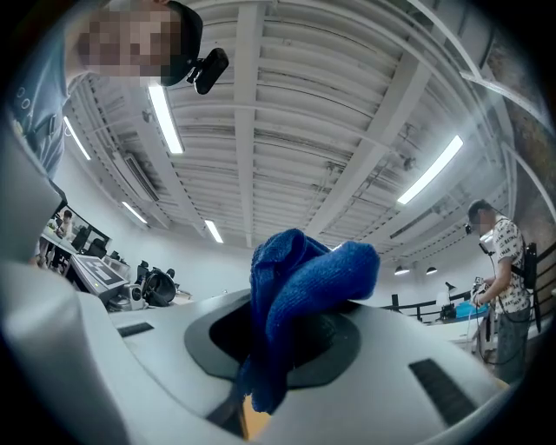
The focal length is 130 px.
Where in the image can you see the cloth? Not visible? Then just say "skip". (300, 305)
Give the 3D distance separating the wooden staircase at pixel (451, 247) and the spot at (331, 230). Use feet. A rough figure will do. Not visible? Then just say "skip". skip
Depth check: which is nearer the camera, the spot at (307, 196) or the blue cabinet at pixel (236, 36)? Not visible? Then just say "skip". skip
